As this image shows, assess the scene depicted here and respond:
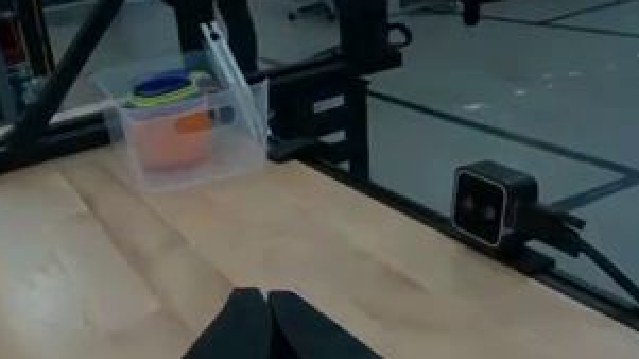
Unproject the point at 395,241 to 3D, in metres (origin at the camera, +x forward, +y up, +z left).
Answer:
(0.500, -0.044, -0.052)

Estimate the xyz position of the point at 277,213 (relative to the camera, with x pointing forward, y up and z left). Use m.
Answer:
(0.554, -0.027, 0.035)

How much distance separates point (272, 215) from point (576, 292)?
0.227 meters

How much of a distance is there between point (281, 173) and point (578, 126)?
271.1 cm

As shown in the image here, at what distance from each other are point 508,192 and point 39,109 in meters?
0.494

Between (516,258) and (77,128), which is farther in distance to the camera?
(77,128)

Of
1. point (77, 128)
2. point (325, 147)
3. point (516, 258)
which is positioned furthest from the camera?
point (77, 128)

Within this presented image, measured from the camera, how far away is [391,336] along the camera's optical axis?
401 mm

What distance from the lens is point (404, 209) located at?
54.5 centimetres

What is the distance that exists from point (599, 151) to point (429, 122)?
760mm

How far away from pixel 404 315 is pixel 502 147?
261.6 cm

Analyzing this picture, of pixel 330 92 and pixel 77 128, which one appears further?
pixel 330 92

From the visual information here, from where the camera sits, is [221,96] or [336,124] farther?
[336,124]

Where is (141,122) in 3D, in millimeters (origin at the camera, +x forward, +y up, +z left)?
(585, 50, 155)

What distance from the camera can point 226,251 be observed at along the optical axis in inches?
19.65

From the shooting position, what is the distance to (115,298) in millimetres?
448

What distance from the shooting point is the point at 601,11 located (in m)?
5.012

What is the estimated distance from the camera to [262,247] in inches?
19.80

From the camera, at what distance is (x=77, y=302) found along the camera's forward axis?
0.447 m

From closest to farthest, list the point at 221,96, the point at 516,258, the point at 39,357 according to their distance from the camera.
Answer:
the point at 39,357 < the point at 516,258 < the point at 221,96

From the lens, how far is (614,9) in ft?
16.556

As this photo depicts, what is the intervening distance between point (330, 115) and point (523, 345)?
0.535 metres

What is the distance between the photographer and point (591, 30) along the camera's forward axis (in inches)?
179.52
